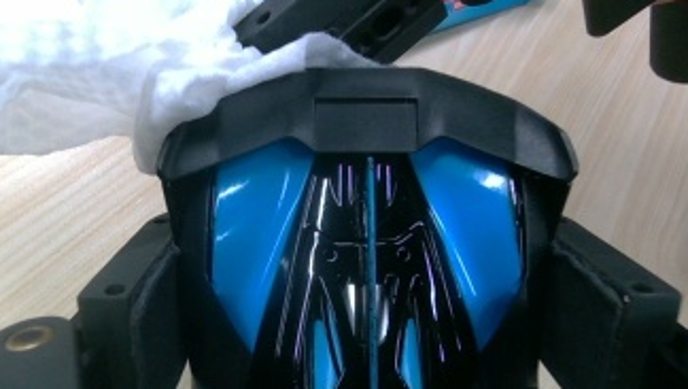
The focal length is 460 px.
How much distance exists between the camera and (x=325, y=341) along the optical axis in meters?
0.074

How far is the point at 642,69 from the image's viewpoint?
0.325 metres

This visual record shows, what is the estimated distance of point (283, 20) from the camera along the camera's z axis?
0.077 metres

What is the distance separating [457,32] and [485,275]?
0.889ft

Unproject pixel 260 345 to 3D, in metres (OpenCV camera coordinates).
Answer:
(-0.014, 0.025, 0.073)

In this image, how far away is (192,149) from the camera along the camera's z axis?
0.245 feet

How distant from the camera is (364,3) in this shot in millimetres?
83

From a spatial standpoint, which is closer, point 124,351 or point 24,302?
point 124,351

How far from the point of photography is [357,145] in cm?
7.5

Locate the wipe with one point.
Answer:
[20, 69]

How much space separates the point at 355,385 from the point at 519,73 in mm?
270

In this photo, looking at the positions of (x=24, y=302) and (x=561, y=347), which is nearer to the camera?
(x=561, y=347)

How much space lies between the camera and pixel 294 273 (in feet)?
0.245

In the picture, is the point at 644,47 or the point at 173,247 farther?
the point at 644,47

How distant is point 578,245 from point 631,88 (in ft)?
0.923

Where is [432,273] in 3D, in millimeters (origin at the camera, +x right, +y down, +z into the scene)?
(14, 13, 75)

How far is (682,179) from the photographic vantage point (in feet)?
0.874
